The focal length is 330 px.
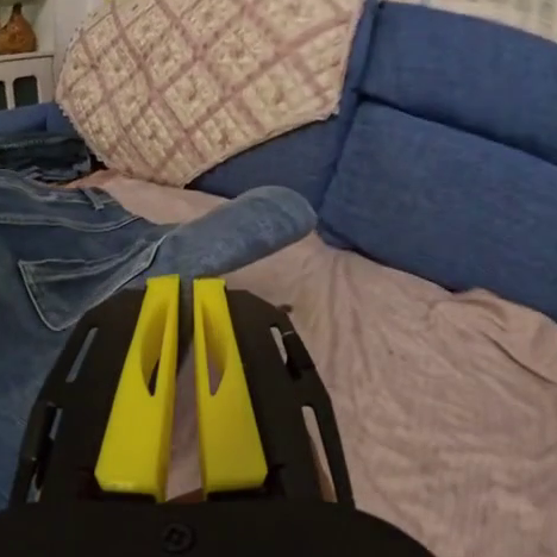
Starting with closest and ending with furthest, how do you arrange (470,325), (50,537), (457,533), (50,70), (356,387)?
(50,537) → (457,533) → (356,387) → (470,325) → (50,70)

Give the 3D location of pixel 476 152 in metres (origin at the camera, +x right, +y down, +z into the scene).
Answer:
(0.480, -0.287, 0.705)

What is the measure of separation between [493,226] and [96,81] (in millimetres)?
1357

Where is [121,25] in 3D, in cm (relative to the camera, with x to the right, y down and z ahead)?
(-53.5, -96.6, 95.4)

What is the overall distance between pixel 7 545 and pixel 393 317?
0.713 metres

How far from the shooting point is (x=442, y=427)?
18.99 inches

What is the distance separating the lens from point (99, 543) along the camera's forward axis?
38 millimetres

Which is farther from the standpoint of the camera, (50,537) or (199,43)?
(199,43)

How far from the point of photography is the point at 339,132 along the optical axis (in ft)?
2.758

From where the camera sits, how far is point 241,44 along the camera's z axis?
810 mm

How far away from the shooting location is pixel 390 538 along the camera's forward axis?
0.049m

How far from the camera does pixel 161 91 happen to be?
91.6 centimetres

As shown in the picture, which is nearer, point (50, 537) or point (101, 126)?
point (50, 537)

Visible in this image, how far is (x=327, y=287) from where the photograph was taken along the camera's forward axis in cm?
73.1

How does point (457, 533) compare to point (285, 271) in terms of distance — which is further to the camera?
point (285, 271)

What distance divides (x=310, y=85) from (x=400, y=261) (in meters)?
0.495

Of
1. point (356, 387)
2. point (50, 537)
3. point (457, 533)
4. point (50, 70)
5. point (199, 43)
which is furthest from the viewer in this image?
point (50, 70)

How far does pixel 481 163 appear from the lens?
2.288 feet

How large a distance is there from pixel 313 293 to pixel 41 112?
4.689ft

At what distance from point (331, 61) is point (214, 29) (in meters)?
0.366

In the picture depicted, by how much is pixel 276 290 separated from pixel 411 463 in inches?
16.14

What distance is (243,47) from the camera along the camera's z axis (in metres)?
0.809

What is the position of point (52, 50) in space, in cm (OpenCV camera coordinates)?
(-125.0, -138.0, 139.6)
